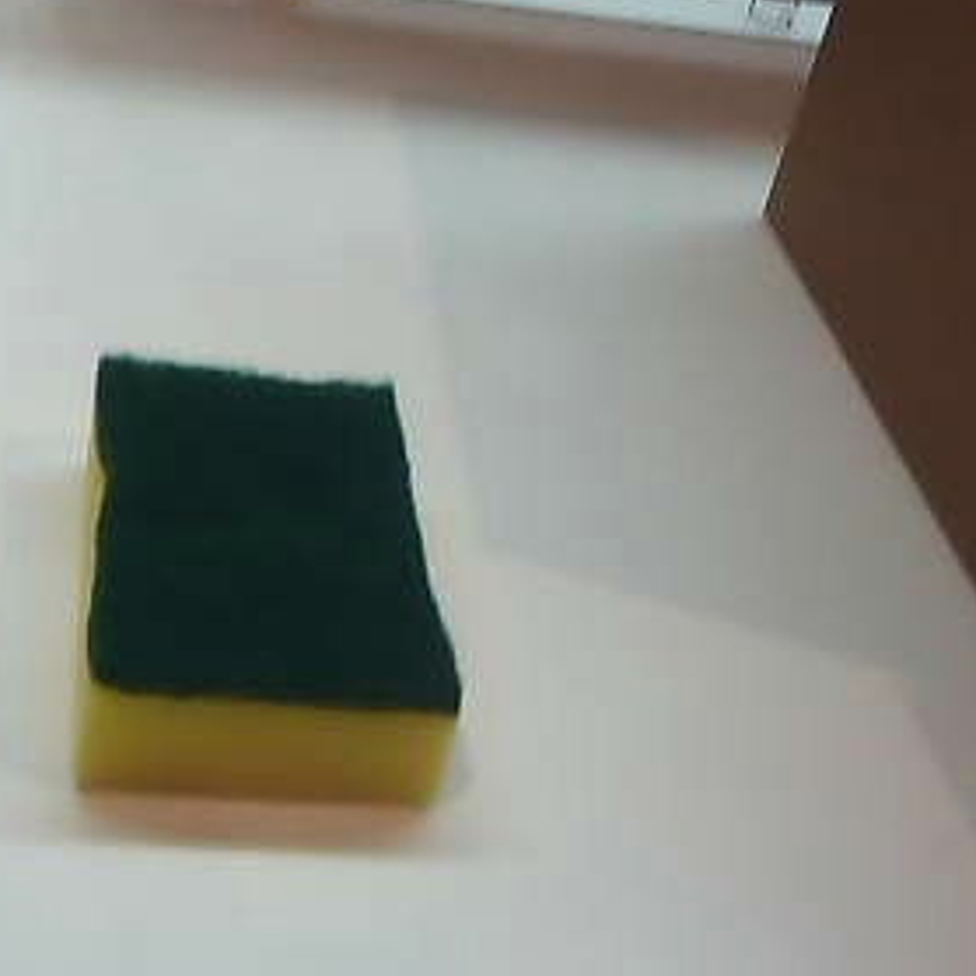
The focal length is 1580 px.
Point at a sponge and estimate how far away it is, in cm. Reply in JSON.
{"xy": [267, 582], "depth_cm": 30.8}
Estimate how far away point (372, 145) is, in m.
0.54
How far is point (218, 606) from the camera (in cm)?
30.0
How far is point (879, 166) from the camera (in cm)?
45.9
